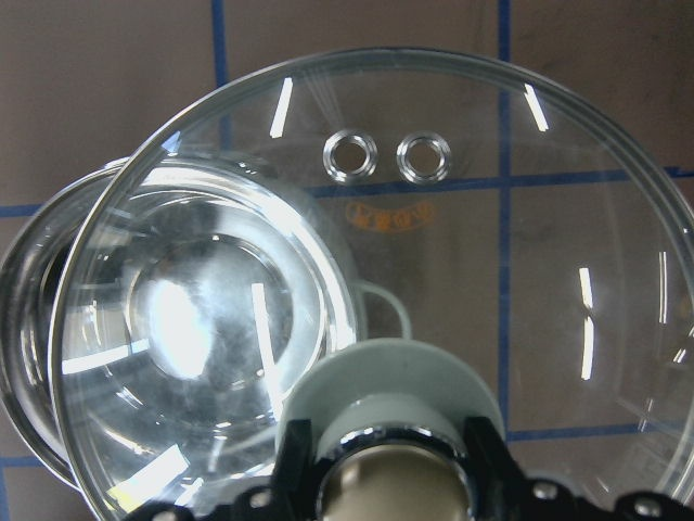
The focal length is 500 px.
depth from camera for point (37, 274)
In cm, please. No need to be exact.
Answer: 34
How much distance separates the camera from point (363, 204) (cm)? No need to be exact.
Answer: 43
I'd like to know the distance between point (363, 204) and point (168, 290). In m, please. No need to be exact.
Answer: 0.18
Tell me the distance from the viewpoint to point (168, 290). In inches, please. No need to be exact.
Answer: 12
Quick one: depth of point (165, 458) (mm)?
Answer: 239
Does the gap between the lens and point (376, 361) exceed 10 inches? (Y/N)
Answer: N
